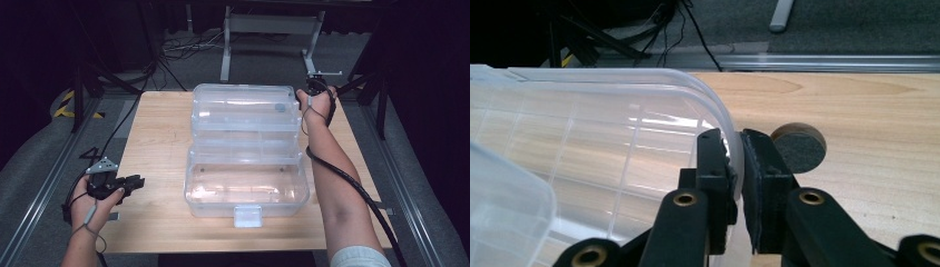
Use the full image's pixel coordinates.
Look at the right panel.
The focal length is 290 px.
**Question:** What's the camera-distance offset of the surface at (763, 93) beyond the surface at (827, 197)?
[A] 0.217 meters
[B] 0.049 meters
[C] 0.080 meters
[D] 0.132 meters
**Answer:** A

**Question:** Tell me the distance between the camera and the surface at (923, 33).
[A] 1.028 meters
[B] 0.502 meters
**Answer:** A

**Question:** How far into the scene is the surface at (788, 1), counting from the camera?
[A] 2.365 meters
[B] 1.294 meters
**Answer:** B

